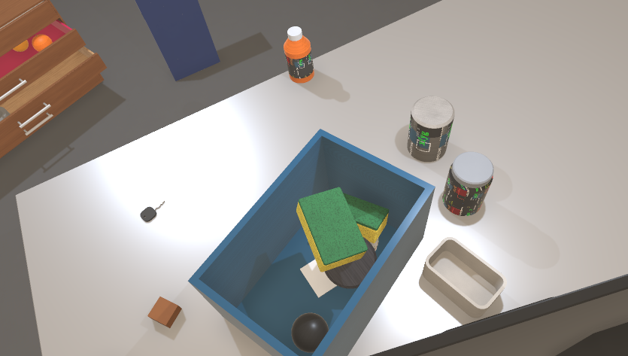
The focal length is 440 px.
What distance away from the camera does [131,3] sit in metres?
2.495

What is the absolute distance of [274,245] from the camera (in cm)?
73.9

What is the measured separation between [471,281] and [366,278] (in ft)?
0.798

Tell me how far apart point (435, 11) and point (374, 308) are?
0.753 meters

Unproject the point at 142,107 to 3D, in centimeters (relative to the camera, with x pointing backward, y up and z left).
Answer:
(-204.2, 32.5, 78.9)

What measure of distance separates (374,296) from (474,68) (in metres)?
0.590

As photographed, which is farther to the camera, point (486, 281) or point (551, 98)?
point (551, 98)

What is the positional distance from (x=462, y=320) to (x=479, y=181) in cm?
21.6

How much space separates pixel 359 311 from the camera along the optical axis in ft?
1.909

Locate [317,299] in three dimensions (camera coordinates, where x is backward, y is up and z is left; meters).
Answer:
(-0.725, -0.197, -0.006)

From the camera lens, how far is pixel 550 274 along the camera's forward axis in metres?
0.711

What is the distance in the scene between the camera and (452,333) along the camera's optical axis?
0.260m

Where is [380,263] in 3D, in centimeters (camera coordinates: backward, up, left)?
(-57.2, -10.9, -8.6)

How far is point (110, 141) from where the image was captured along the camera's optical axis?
1.948 m

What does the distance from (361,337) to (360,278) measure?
0.092 m

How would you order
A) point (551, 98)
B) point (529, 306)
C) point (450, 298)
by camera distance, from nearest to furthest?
1. point (529, 306)
2. point (450, 298)
3. point (551, 98)

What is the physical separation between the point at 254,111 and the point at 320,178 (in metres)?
0.280

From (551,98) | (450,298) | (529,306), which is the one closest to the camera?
(529,306)

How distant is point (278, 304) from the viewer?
2.384ft

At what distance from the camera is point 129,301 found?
0.759m

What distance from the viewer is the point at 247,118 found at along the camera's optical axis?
95.7 cm

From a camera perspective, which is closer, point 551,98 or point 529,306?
point 529,306
